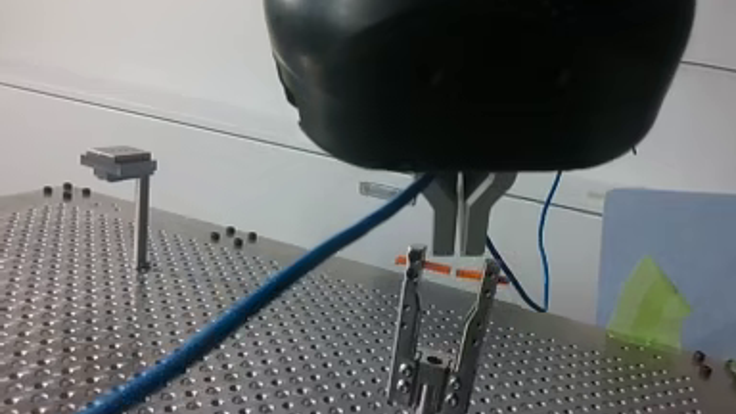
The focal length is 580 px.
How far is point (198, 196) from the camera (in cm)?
125.4
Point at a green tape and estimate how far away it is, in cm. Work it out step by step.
Position in the image: (652, 309)
Endpoints: (641, 343), (667, 278)
Apparent size = sqrt((667 - 641)^2 + (343 - 278)^2) = 70 px
Real size: about 7.3 cm
Distance from the camera = focal length * real size / apparent size = 580 * 7.3 / 70 = 60.5 cm
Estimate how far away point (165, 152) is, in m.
1.25
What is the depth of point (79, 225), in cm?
63.8
